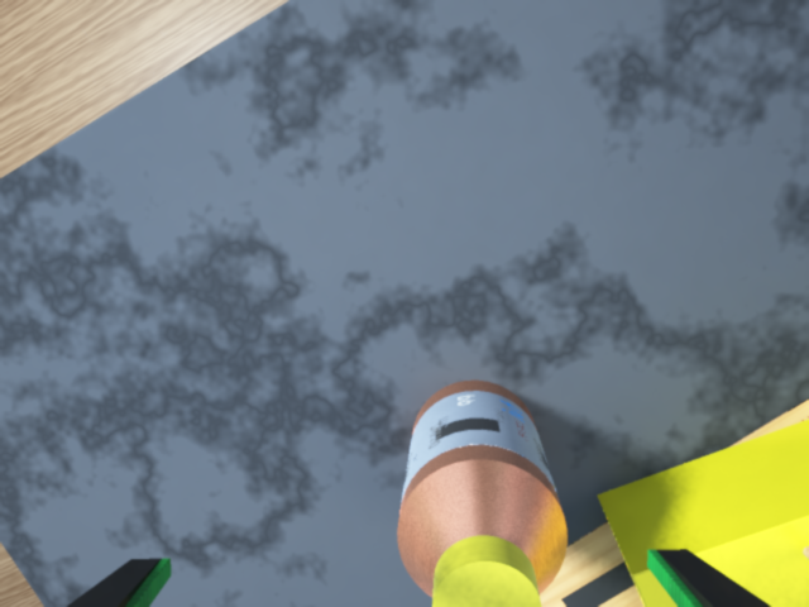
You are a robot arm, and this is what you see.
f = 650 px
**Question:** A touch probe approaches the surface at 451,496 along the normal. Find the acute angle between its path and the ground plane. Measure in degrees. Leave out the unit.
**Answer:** 32

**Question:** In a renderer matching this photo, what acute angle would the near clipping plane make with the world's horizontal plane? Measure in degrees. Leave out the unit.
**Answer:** 12

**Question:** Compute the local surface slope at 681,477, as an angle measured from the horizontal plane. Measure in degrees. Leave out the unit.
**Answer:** 90

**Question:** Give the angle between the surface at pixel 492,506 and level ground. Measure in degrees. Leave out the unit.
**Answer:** 58

